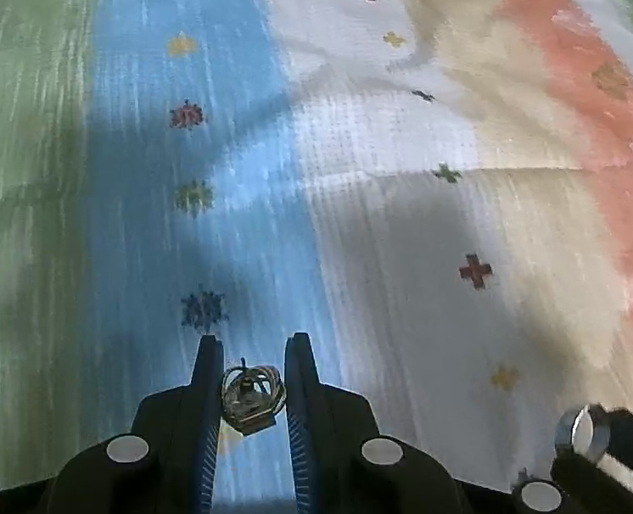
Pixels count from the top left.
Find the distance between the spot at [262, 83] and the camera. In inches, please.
Maybe 11.7 inches.
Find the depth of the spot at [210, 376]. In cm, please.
Somewhere near 10.5 centimetres.
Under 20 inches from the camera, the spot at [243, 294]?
yes
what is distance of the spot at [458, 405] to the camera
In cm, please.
I'd estimate 24.4 centimetres.
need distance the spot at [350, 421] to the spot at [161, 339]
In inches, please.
About 6.3 inches, straight-line.
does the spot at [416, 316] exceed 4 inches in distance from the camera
yes
